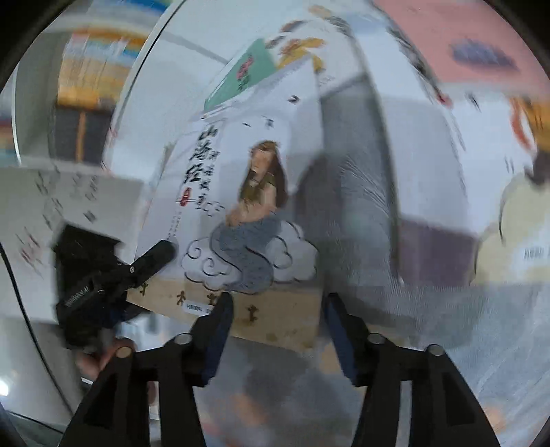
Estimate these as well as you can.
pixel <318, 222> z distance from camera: 0.123 m
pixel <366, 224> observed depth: 0.104 m
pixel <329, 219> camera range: 0.119 m
